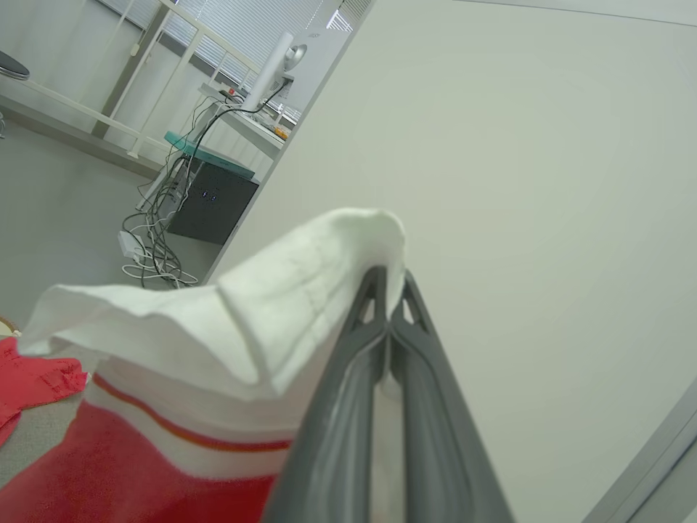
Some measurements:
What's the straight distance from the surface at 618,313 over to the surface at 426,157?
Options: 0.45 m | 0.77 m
0.45 m

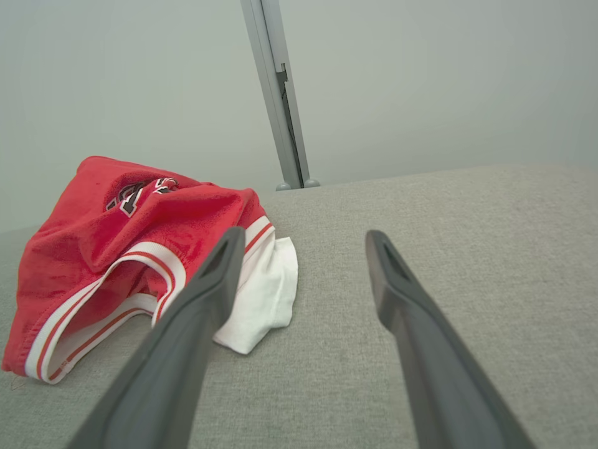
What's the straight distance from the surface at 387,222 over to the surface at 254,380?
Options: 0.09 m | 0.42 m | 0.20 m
0.20 m

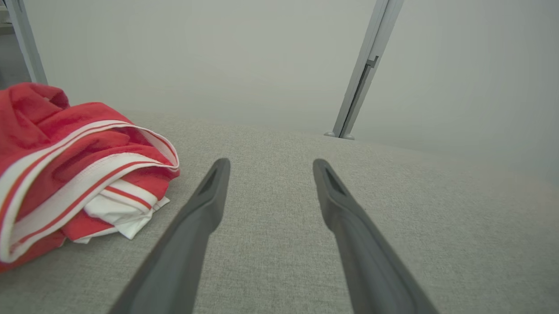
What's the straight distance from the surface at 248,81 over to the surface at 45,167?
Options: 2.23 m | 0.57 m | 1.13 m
0.57 m

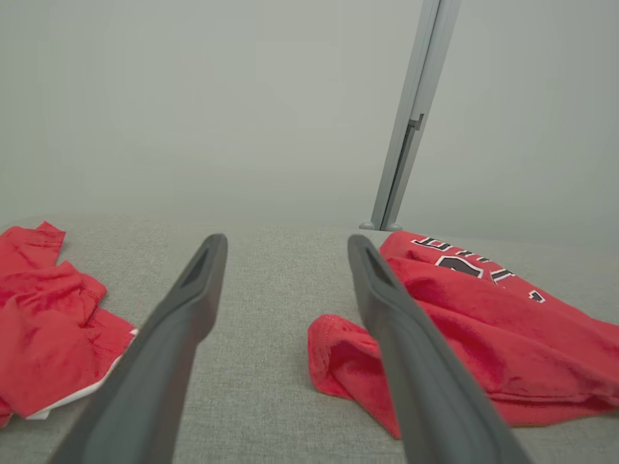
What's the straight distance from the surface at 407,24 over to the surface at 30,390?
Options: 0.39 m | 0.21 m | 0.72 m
0.72 m

